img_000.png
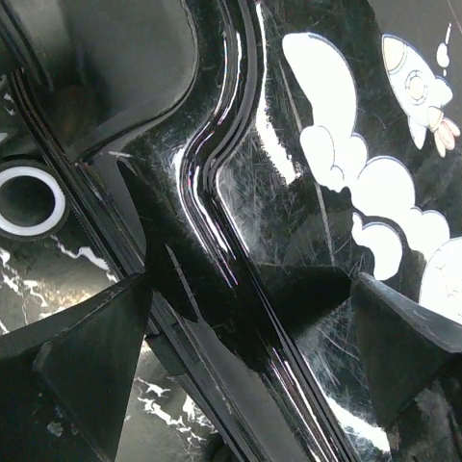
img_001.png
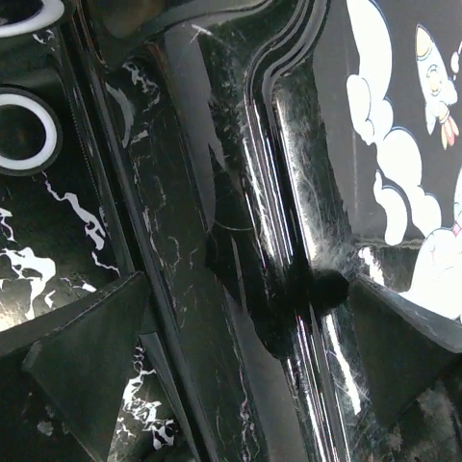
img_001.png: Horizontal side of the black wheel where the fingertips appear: right
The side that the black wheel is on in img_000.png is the left.
